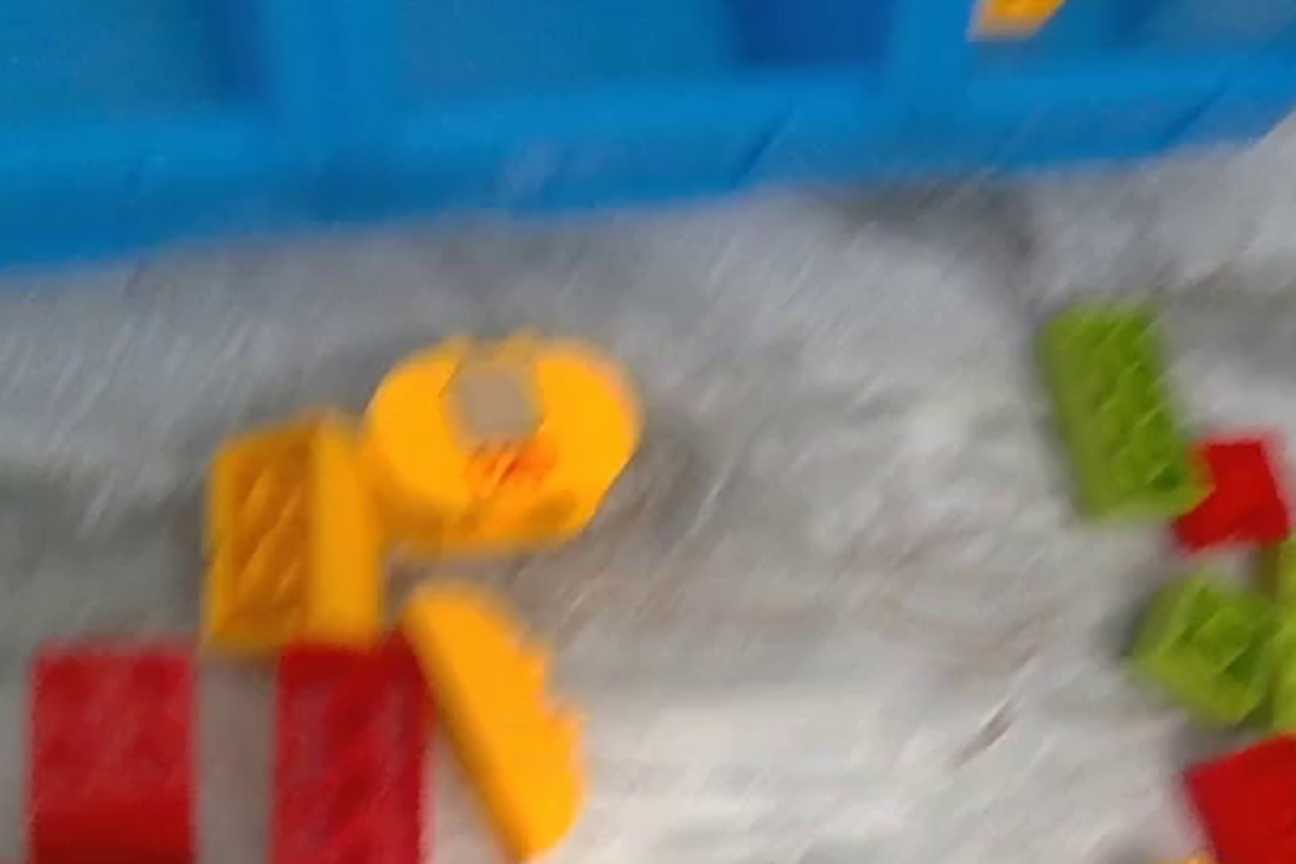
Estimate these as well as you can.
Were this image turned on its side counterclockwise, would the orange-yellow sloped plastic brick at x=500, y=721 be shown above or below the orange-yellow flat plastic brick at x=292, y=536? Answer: Above
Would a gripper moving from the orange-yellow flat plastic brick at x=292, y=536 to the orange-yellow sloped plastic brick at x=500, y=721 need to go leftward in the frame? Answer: No
